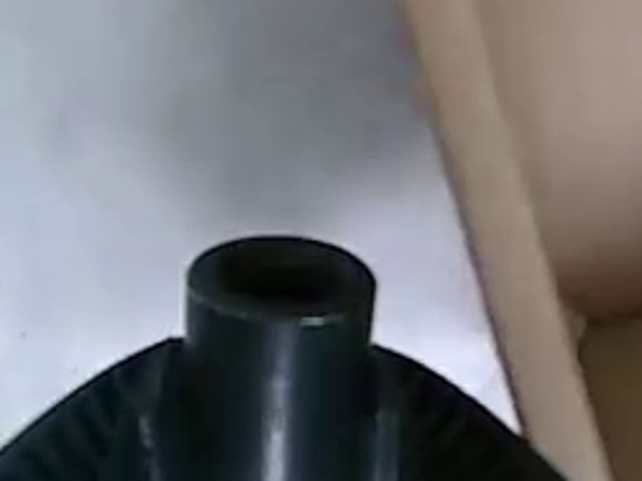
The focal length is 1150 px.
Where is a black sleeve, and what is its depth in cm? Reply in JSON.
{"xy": [274, 459], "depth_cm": 11.6}
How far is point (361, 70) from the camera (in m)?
0.14
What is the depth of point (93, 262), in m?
0.15
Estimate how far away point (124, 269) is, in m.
0.15
